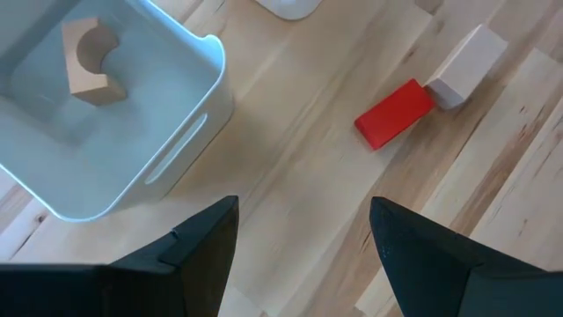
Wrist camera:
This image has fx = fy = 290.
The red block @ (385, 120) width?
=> From the image, the width of the red block @ (385, 120) is estimated at 3.0 centimetres.
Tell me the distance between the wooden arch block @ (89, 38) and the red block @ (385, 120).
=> The actual distance between the wooden arch block @ (89, 38) and the red block @ (385, 120) is close to 25.6 centimetres.
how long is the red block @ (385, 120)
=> The real-world length of the red block @ (385, 120) comes to approximately 6.4 centimetres.
